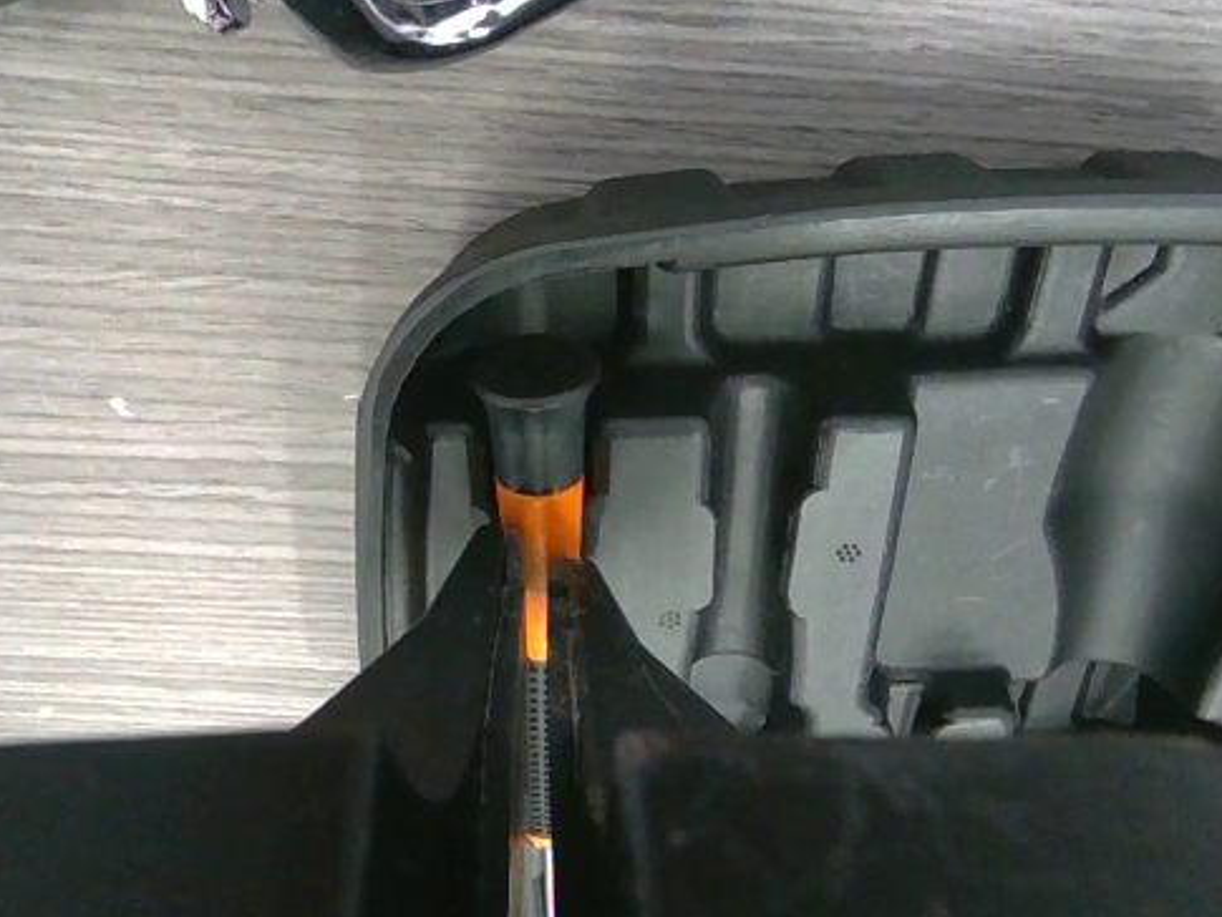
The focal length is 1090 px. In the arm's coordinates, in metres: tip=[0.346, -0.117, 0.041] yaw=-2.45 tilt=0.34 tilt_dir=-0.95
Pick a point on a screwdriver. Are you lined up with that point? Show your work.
Screwdriver: at (537, 374)
Going straight down, the gripper lands at: (538, 457)
Offset right in the picture ≈ 0.001 m
Offset up in the picture ≈ 0.031 m
Picture right, in the arm's axes = (cos(yaw), sin(yaw)) = (cos(-2.45), sin(-2.45)) = (-0.770, -0.638)
Picture up, in the arm's axes = (-sin(yaw), cos(yaw)) = (0.638, -0.770)
Move = offset right · picture right + offset up · picture up = 0.001 · (-0.770, -0.638) + 0.031 · (0.638, -0.770) = (0.019, -0.025) m
Target = tip + move = (0.346, -0.117) + (0.019, -0.025) = (0.365, -0.142) m
Length of the move = √(0.019² + (-0.025)²) = 0.031 m
Lined up (within 0.02 m)? 0.031 ≥ 0.02, so no
